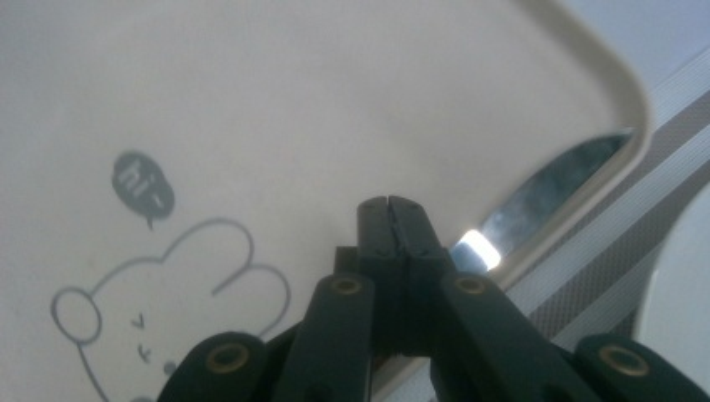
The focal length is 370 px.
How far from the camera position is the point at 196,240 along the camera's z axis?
140 millimetres

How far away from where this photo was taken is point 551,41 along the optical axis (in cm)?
16.4

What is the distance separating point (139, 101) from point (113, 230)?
0.180ft

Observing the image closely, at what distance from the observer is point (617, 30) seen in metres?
0.172

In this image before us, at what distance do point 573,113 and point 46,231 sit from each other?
221 mm

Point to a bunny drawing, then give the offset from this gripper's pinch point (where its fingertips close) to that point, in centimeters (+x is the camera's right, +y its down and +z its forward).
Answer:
[169, 277], offset (-7.9, 2.2, 2.5)

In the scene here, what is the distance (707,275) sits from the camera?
5.57 inches

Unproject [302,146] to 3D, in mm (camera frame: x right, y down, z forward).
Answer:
(-21, -22, 149)

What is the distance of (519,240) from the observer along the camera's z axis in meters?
0.141

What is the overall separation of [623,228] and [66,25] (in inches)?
9.94

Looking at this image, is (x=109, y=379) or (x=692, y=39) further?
(x=692, y=39)

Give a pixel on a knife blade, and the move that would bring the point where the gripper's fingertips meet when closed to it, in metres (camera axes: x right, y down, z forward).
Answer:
(543,188), offset (0.067, -0.011, 0.033)

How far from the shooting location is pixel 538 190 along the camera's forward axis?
146 millimetres

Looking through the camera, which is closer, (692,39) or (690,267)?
(690,267)

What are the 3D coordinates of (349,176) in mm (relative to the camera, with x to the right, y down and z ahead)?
(-2, -10, 146)

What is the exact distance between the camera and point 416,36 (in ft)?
0.533

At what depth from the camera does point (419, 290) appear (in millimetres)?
77

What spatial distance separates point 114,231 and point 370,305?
12.3cm
